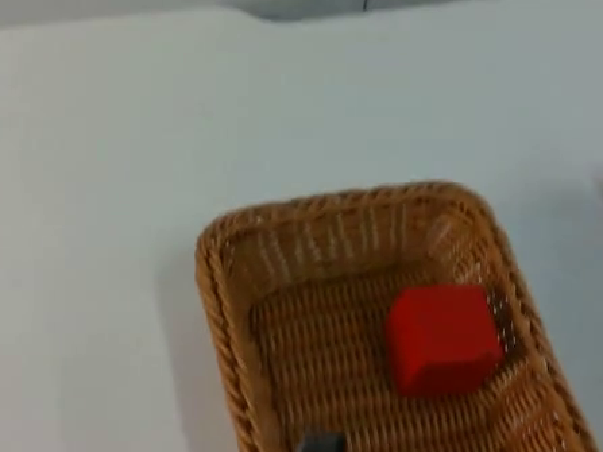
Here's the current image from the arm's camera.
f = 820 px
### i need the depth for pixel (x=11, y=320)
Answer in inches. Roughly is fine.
I'd estimate 20 in.

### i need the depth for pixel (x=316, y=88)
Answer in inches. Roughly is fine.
I'd estimate 26 in.

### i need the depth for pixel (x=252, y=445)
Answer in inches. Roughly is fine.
I'd estimate 16 in.

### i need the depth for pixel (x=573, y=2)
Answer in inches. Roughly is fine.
I'd estimate 29 in.

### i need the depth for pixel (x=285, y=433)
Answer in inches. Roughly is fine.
I'd estimate 19 in.

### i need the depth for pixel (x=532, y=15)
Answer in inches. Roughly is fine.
I'd estimate 29 in.

